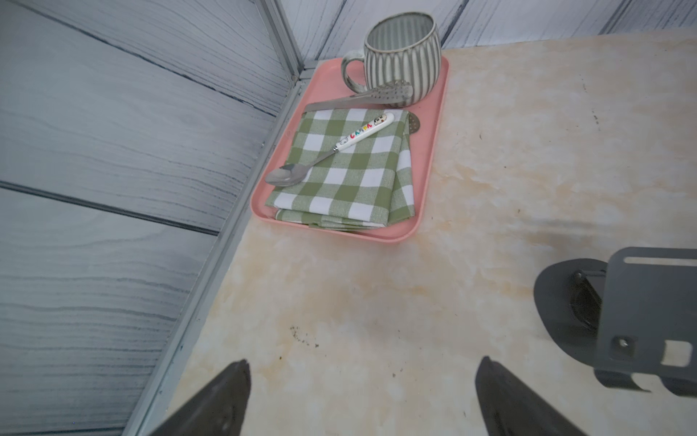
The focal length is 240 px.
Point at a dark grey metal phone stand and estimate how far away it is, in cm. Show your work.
Pixel: (613, 307)
Opposite edges: (615, 253), (615, 387)
Apparent span = 387 - 253 = 134 px
True span: about 9.2 cm
Distance = focal length * true span / apparent span = 240 * 9.2 / 134 = 16.5 cm
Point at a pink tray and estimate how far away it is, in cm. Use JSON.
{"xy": [325, 88], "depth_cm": 41.0}
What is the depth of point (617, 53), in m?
0.317
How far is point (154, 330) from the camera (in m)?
0.308
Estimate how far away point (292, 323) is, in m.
0.246
